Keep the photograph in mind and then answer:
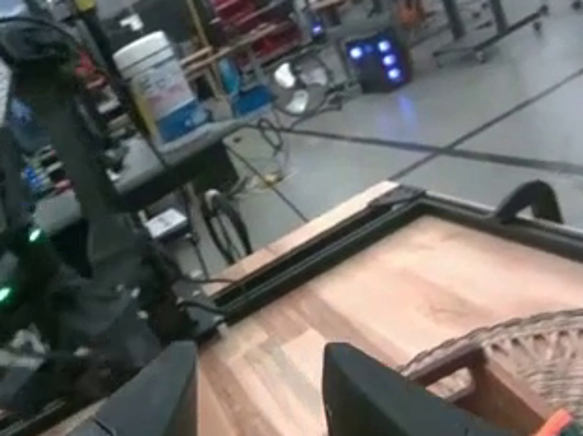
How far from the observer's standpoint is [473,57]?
15.993 ft

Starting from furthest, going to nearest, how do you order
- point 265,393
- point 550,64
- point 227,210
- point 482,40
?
point 482,40, point 550,64, point 227,210, point 265,393

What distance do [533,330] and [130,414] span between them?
0.518 metres

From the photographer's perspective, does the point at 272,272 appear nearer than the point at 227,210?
Yes

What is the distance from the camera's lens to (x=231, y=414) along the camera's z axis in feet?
1.936

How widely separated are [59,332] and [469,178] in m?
2.786

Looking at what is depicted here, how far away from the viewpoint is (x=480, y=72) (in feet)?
14.714

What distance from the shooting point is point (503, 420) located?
0.444 metres

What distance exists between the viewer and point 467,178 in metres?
3.089

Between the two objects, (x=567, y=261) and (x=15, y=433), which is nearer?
(x=567, y=261)

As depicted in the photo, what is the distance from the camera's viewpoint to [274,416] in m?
0.563

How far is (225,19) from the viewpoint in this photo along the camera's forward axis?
15.699 feet

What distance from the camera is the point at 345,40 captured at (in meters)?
4.910

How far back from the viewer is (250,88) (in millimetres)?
4974

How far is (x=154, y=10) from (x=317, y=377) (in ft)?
14.884

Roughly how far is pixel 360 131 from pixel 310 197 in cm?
100.7

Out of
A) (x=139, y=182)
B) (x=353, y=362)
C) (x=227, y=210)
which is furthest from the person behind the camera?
(x=227, y=210)

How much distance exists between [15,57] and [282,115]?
4.618 meters

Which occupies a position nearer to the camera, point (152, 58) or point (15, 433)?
point (15, 433)

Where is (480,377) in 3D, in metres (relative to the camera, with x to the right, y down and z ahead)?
(0.130, 0.111, 0.439)

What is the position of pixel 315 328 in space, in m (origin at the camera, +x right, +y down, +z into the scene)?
(0.025, 0.123, 0.680)

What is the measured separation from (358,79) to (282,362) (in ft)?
14.895

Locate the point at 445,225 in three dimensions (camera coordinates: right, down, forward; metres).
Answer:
(0.185, 0.011, 0.786)
